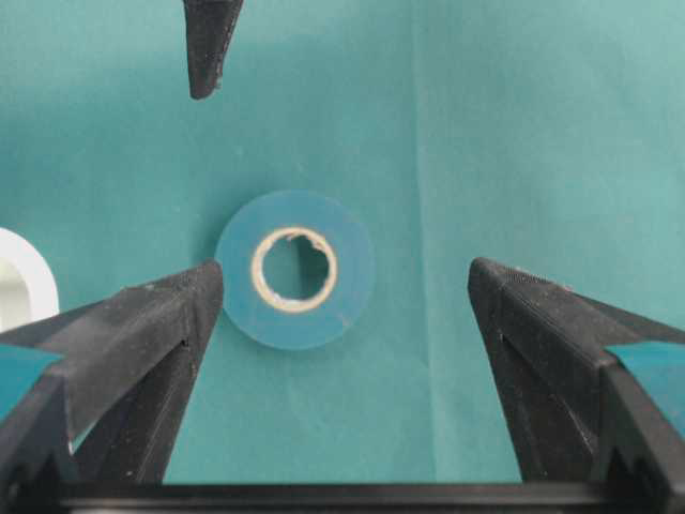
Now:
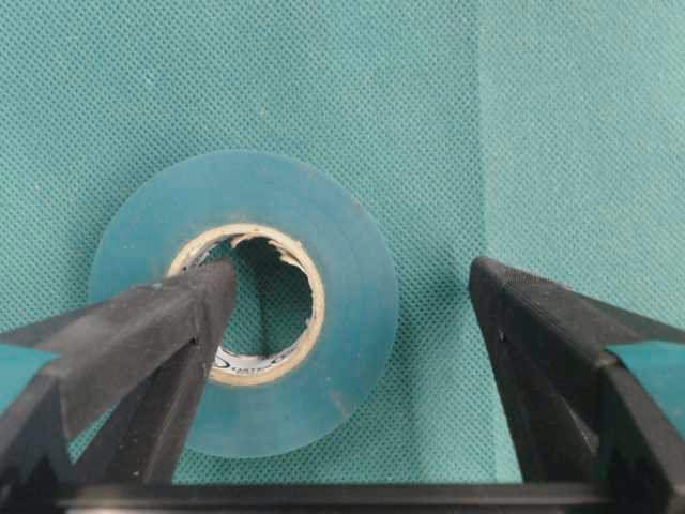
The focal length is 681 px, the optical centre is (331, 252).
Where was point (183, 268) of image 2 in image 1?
[262, 249]
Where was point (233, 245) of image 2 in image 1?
[289, 239]
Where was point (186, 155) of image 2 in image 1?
[260, 193]
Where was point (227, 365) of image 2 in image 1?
[285, 299]
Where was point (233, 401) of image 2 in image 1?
[289, 317]
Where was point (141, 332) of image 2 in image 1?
on the gripper
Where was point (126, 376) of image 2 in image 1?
on the gripper
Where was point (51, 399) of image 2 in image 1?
on the gripper
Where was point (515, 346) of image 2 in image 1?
on the gripper
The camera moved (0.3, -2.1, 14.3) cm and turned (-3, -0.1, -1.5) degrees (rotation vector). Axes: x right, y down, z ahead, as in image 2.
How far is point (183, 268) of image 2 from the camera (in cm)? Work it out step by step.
Same point in image 1: (262, 249)
Lens distortion: small
With the camera's turn undone = (262, 249) rotated by (3, 0.1, 1.5) degrees = (264, 212)
Shift in x = 264 - 183 = 81 px
Pixels from centre = 264 - 331 = -67 px
Depth = (focal length × move right - pixels from centre × move ahead) / shift = (681 × 0.3 - (-67) × 14.3) / 81 = (204.3 - (-958.1)) / 81 = 1162.4 / 81 = 14.4 cm
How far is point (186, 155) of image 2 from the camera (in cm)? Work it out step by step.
Same point in image 1: (260, 193)
Lens distortion: small
With the camera's turn undone = (260, 193) rotated by (3, 0.1, 1.5) degrees = (263, 155)
Shift in x = 263 - 186 = 77 px
Pixels from centre = 263 - 331 = -68 px
Depth = (focal length × move right - pixels from centre × move ahead) / shift = (681 × 0.3 - (-68) × 14.3) / 77 = (204.3 - (-972.4)) / 77 = 1176.7 / 77 = 15.3 cm
